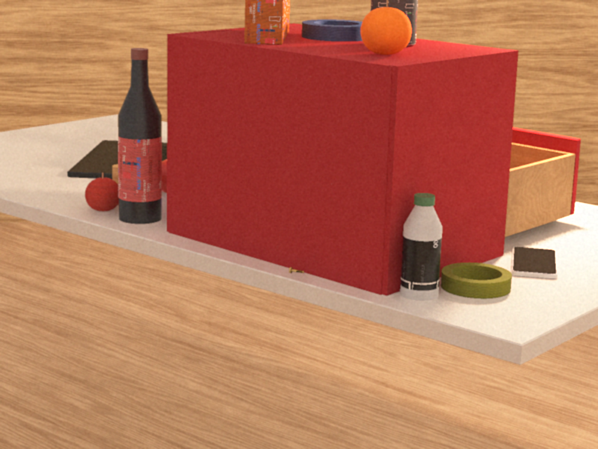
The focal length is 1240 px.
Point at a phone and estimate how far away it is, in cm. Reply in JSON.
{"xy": [534, 263], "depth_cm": 198.0}
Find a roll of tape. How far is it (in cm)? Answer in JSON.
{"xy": [476, 280], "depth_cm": 182.9}
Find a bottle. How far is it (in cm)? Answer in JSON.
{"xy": [140, 148], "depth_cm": 213.8}
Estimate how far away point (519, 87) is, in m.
4.796
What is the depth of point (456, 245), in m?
1.934
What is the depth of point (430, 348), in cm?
343.9
